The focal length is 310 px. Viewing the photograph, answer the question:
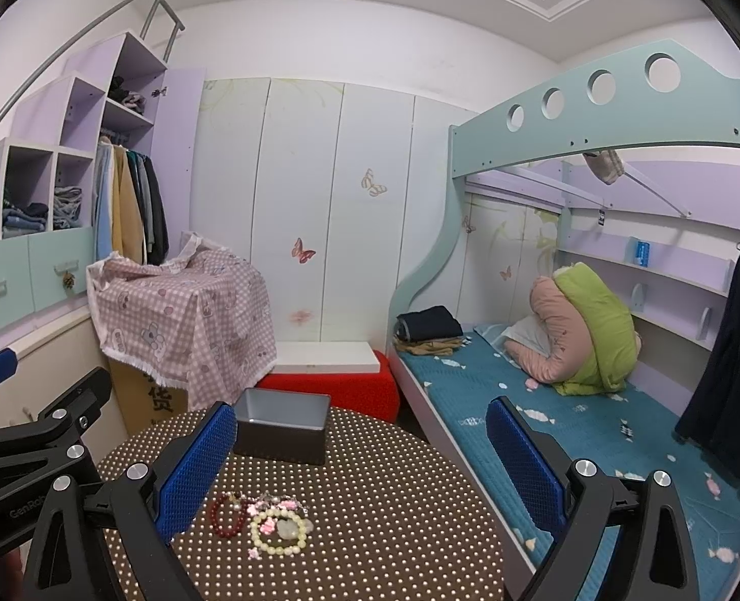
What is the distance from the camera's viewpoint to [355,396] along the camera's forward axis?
4.816 feet

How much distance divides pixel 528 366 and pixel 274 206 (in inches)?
59.51

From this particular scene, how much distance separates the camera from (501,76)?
1.559 metres

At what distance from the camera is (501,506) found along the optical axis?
0.604 metres

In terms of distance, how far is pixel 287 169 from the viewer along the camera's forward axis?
1.498 meters

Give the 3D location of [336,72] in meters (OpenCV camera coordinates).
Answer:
(-0.169, -1.282, 1.410)

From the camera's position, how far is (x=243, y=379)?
120.2 centimetres

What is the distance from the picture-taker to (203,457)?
0.262ft

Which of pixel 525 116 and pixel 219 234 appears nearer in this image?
pixel 525 116

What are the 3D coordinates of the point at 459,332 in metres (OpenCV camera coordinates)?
(0.463, 0.161, 1.571)

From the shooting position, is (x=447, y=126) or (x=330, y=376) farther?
(x=447, y=126)

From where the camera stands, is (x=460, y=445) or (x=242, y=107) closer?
(x=460, y=445)

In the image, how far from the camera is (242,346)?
3.859 feet

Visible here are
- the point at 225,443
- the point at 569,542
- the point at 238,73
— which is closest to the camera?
the point at 569,542

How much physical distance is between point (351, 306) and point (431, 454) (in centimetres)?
132.4

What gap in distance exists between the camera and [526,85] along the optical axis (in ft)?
5.242

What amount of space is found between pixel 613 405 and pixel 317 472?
138.0cm

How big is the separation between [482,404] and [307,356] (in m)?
0.868

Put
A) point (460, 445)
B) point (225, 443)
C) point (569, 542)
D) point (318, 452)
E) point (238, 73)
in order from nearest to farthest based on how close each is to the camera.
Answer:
point (569, 542)
point (225, 443)
point (318, 452)
point (460, 445)
point (238, 73)

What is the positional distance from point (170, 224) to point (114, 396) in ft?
2.976

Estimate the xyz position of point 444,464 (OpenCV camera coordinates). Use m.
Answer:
(0.116, 0.247, 0.422)

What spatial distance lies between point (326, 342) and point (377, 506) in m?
1.428

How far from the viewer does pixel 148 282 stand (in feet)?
3.019
